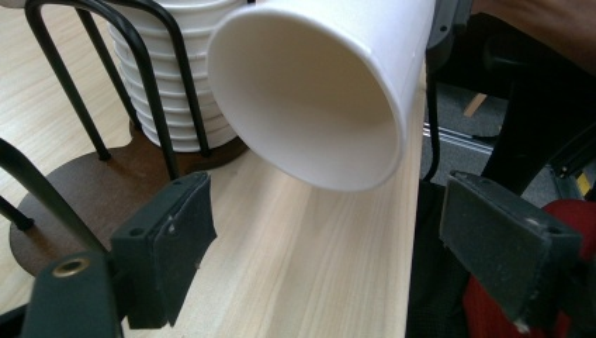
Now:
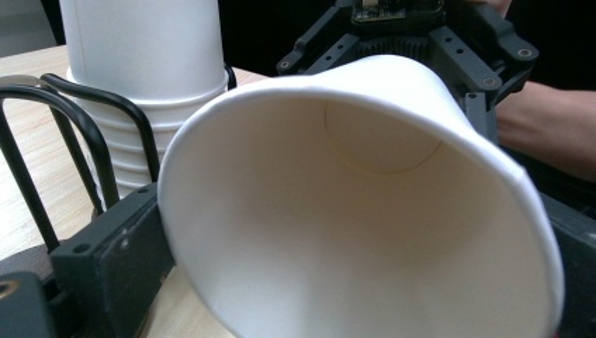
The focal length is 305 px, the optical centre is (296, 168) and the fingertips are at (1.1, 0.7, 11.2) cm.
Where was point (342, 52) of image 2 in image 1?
out of view
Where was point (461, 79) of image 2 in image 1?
out of view
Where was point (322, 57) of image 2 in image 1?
out of view
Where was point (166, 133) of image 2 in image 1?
[195, 39]
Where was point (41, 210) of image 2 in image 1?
[89, 120]
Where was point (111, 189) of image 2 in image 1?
[155, 99]
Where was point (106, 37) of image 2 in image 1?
out of view
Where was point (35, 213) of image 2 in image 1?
[85, 123]
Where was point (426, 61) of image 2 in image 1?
out of view
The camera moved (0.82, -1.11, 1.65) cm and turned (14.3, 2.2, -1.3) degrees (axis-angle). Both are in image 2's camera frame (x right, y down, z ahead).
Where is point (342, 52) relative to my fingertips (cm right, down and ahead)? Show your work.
Same point in image 1: out of view, so can't triangulate
Estimated depth ≈ 16.2 cm
Right of the camera = (x - centre x) × depth / focal length = (342 - 296) × 16.2 / 305 = 2.4 cm
Down from the camera = (y - centre y) × depth / focal length = (52 - 168) × 16.2 / 305 = -6.2 cm
Offset = (right, down, depth) - fingertips = (2.4, -6.2, 16.2) - (1.1, 0.7, 11.2) = (1.3, -6.9, 5.0) cm
Between the fingers? no
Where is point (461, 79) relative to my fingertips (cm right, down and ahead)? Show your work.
Same point in image 1: out of view, so can't triangulate
Estimated depth ≈ 14.3 cm
Right of the camera = (x - centre x) × depth / focal length = (461 - 296) × 14.3 / 305 = 7.7 cm
Down from the camera = (y - centre y) × depth / focal length = (79 - 168) × 14.3 / 305 = -4.2 cm
Offset = (right, down, depth) - fingertips = (7.7, -4.2, 14.3) - (1.1, 0.7, 11.2) = (6.6, -4.9, 3.1) cm
Between the fingers? no
